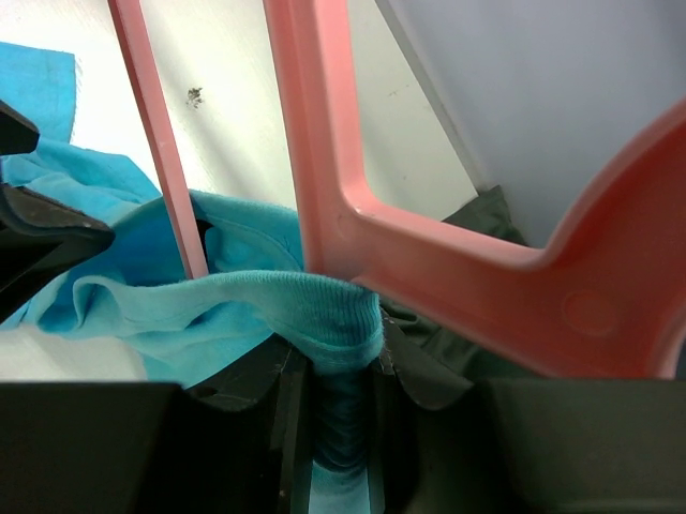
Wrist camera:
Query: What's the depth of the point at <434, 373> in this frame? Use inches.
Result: Approx. 3.3 in.
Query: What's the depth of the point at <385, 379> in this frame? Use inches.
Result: Approx. 3.1 in.
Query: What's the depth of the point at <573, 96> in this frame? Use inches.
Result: Approx. 17.0 in.
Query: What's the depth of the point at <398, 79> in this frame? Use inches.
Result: Approx. 20.0 in.
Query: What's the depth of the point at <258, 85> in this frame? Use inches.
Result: Approx. 16.7 in.
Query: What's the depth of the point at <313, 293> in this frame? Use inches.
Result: Approx. 3.2 in.
